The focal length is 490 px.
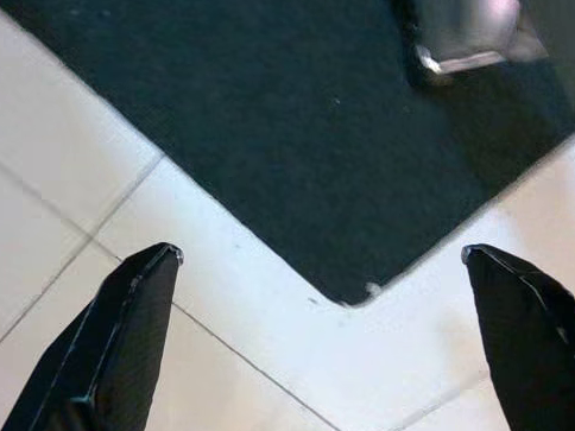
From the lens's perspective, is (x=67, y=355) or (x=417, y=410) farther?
(x=417, y=410)

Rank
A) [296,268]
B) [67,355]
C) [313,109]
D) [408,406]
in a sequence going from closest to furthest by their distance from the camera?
[67,355] → [313,109] → [296,268] → [408,406]

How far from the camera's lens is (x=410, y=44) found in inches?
21.95

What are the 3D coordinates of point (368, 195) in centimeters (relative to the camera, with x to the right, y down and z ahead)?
(11.3, -2.9, 65.5)

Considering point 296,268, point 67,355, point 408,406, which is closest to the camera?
point 67,355

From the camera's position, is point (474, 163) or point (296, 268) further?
point (296, 268)

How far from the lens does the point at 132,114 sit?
62.8 centimetres

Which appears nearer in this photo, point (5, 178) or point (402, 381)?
point (5, 178)

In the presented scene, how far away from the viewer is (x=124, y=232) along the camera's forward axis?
711 millimetres

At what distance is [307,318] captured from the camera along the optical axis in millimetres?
764

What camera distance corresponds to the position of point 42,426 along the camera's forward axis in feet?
0.21

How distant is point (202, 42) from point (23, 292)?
0.51 meters

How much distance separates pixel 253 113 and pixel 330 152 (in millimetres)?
114

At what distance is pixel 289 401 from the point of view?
0.86 m

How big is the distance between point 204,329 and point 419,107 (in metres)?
0.48

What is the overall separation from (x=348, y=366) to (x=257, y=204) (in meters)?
0.34

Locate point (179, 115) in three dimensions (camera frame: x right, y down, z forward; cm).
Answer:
(-14.1, -13.3, 62.4)

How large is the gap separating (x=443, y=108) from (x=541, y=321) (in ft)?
1.82

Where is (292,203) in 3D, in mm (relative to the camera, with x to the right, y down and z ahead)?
(8, -18, 669)

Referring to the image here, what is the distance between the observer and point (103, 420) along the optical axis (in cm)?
7.1

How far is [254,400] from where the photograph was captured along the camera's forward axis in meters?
0.86

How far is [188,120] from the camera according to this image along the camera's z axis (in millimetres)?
625

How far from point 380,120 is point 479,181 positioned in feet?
0.53
